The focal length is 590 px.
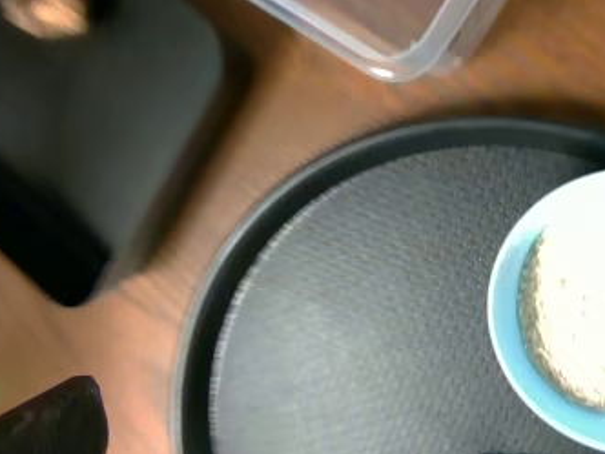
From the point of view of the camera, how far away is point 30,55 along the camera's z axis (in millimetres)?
403

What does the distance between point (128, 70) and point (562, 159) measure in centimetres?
25.7

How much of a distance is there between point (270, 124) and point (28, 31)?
0.16m

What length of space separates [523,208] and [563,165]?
0.095 feet

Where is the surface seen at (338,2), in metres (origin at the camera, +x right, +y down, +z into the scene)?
(0.019, -0.119, 0.311)

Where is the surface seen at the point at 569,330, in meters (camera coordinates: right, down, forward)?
(0.125, 0.049, 0.263)

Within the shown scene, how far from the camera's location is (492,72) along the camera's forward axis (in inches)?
11.09

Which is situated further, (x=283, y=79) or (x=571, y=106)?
(x=283, y=79)

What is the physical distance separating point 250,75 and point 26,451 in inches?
11.12

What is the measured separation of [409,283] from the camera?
312 mm

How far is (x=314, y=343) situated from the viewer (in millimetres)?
341

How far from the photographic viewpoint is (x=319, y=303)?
0.34 meters

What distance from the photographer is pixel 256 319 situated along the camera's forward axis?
13.98 inches

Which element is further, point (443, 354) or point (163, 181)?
point (163, 181)

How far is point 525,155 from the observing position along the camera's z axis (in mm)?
276

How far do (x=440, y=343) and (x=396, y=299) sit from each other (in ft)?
0.11

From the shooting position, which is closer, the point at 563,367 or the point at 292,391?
the point at 563,367

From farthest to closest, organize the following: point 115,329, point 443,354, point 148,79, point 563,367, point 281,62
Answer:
point 115,329 → point 148,79 → point 281,62 → point 443,354 → point 563,367

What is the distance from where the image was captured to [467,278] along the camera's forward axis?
0.977 feet

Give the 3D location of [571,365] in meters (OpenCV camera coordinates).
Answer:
(0.126, 0.066, 0.264)

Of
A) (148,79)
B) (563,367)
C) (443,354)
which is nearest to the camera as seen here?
(563,367)

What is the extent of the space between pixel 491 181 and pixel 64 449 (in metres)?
0.24

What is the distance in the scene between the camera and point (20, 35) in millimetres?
404
